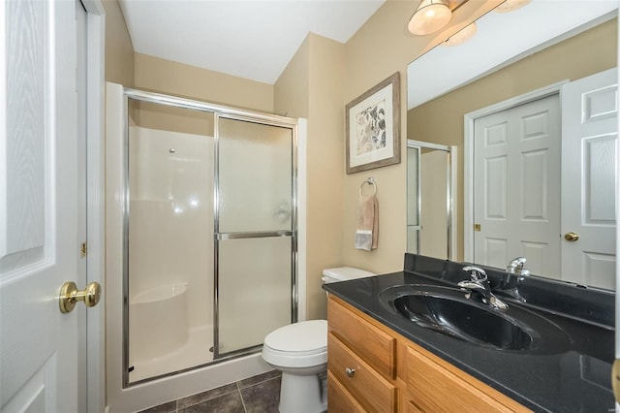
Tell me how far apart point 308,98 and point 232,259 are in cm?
142

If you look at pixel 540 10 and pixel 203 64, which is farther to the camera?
pixel 203 64

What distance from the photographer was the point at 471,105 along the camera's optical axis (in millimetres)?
1150

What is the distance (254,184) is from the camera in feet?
6.55

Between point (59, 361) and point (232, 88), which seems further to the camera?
point (232, 88)

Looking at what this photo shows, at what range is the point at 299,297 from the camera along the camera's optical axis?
196 centimetres

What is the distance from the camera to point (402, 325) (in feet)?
2.48

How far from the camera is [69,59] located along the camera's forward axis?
0.60 metres

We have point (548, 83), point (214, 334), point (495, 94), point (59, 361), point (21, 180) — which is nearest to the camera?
point (21, 180)

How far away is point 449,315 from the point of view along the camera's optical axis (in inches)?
40.0

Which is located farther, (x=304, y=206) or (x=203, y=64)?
(x=203, y=64)

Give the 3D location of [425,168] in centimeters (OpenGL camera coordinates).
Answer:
(65, 21, -139)

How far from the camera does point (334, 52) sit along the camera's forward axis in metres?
2.00

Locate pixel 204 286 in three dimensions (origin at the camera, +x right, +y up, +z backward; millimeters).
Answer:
(-1009, -767, -2385)

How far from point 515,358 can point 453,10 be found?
153 cm

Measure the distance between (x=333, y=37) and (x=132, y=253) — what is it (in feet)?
7.85

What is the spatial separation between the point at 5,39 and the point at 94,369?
1.54 m

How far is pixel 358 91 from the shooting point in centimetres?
187

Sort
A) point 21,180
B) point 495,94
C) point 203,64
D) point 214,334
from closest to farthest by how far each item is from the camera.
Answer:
point 21,180, point 495,94, point 214,334, point 203,64

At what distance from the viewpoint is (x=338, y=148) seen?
6.67ft

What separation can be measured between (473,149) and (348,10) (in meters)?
1.32

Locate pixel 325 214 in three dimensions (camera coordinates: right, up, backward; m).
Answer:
(0.12, -0.07, -1.99)

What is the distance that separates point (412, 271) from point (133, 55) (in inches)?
108
